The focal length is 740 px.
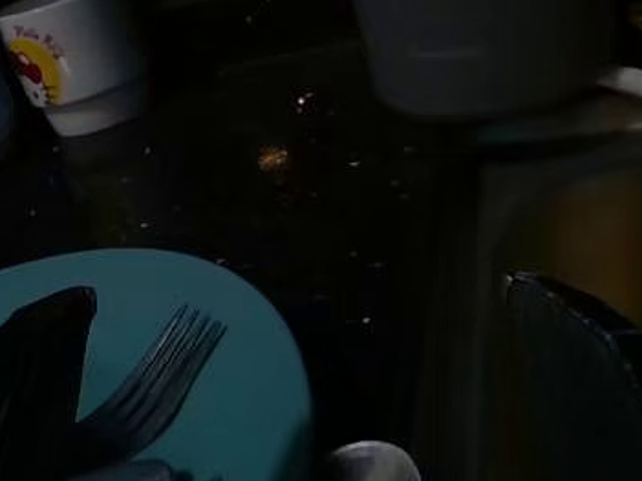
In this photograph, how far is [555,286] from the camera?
0.106 metres

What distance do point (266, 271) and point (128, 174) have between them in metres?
0.142

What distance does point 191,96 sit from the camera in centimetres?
45.4

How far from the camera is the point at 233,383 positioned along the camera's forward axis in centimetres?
18.3

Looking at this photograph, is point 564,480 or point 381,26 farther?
point 381,26

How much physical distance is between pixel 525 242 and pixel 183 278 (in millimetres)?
163

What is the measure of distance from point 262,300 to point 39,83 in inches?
11.43

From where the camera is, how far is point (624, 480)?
3.26 inches

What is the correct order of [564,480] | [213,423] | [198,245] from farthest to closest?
[198,245]
[213,423]
[564,480]

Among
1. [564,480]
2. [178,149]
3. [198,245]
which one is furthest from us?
[178,149]

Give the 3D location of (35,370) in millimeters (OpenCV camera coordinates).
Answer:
(-33, 15, 84)

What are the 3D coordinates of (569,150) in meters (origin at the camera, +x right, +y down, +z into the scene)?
(0.111, -0.041, 0.344)

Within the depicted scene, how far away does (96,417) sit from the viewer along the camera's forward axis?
19.7 cm

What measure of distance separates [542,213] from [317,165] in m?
0.100

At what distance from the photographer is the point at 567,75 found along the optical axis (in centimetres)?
31.9

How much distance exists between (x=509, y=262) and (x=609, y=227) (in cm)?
5.8

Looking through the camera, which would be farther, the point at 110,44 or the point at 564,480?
the point at 110,44

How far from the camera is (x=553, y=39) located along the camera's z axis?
12.16 inches

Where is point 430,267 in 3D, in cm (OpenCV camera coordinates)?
(3.5, 0.9, 24.8)

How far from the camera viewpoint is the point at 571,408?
96 millimetres

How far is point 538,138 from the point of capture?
13.78 inches

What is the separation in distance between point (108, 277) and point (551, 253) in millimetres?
192

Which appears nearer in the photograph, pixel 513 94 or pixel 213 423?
pixel 213 423
